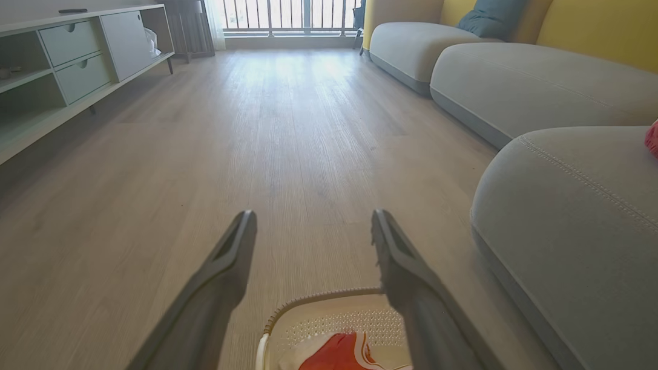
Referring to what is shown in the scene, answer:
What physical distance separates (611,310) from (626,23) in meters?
1.393

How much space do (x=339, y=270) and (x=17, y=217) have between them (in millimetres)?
992

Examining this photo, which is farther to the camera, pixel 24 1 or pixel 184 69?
pixel 184 69

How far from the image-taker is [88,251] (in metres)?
0.753

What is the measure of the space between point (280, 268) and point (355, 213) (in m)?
0.297

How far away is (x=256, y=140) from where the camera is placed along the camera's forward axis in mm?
1313

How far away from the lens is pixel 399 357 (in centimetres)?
53.7

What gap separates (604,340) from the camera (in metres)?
0.400

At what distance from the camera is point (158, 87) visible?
1979 millimetres

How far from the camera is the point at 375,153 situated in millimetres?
1237

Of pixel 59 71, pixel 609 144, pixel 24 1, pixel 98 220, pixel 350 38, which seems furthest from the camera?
pixel 350 38

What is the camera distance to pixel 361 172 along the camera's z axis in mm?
1117

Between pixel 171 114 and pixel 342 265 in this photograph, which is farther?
pixel 171 114

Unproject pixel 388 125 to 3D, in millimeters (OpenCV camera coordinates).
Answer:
(292, -296, 1486)

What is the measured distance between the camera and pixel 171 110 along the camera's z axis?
5.334ft

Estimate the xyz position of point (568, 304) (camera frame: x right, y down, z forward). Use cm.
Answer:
(37.4, 18.7, 46.0)

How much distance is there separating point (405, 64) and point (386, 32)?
1.609ft
